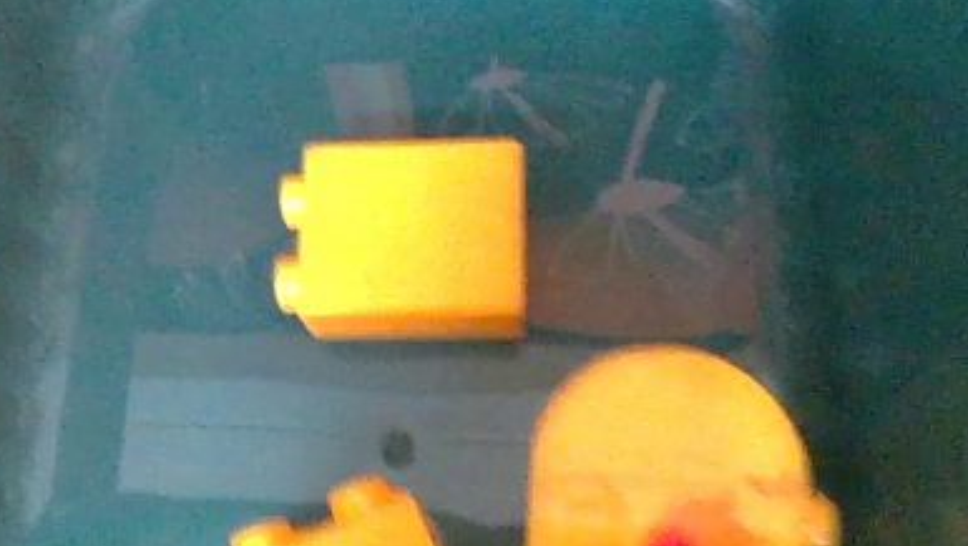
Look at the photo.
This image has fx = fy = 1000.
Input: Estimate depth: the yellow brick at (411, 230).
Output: I'd estimate 0.169 metres.
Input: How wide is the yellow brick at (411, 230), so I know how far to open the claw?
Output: Best guess: 0.038 metres.
